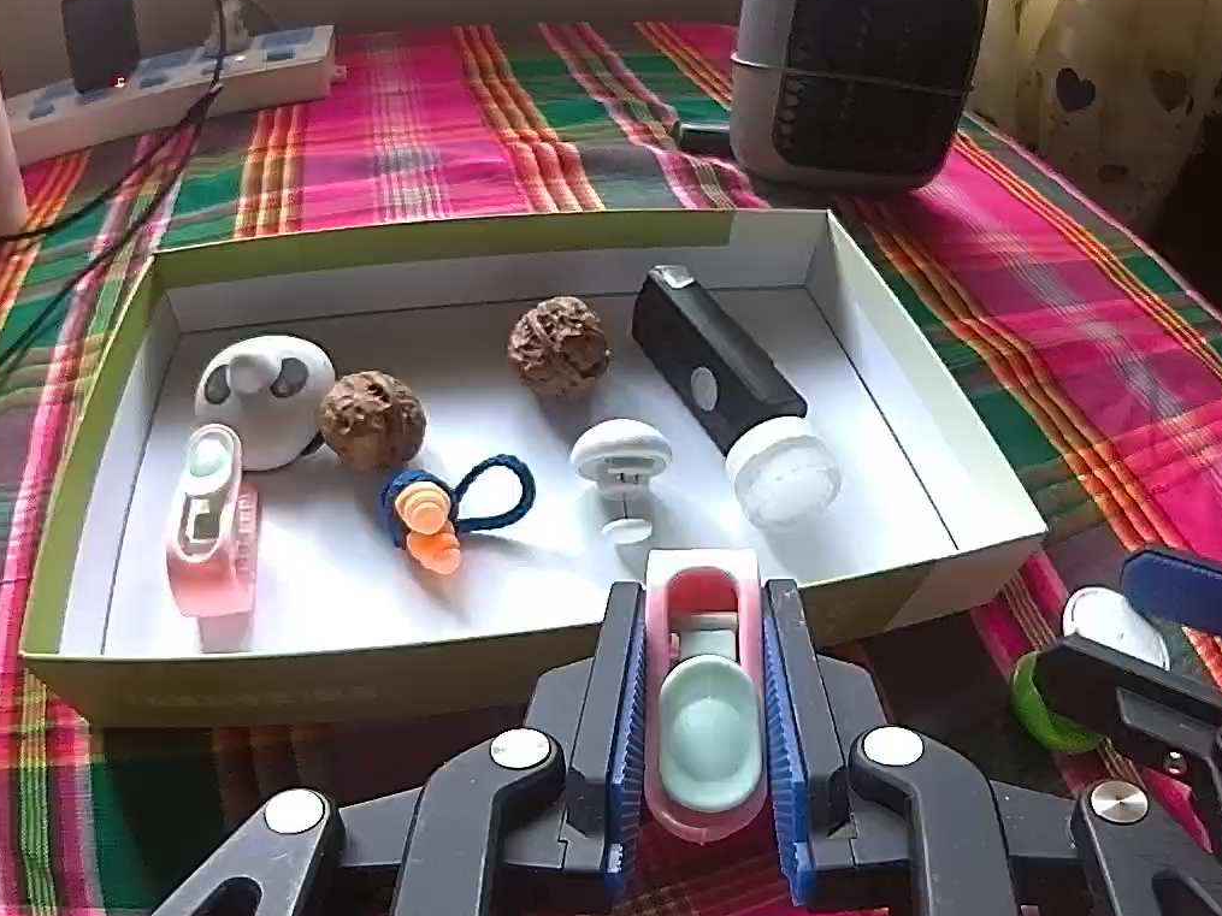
Operator: Okay, the tray versus the pink clip: which one's closer to the camera?
Robot: The pink clip.
Operator: In this image, is the flashlight narrower than 1.2 centimeters? Answer yes or no.
Robot: No.
Operator: I want to know how far the heater is from the camera. A rough figure will do.
Robot: ~30 centimeters.
Operator: distance between the box @ (508, 677) and the power strip @ (171, 90)? A rough figure will do.
Robot: ~39 centimeters.
Operator: How far does the heater @ (859, 48) sit from the tray @ (944, 441)? A rough figure will do.
Robot: ~19 centimeters.
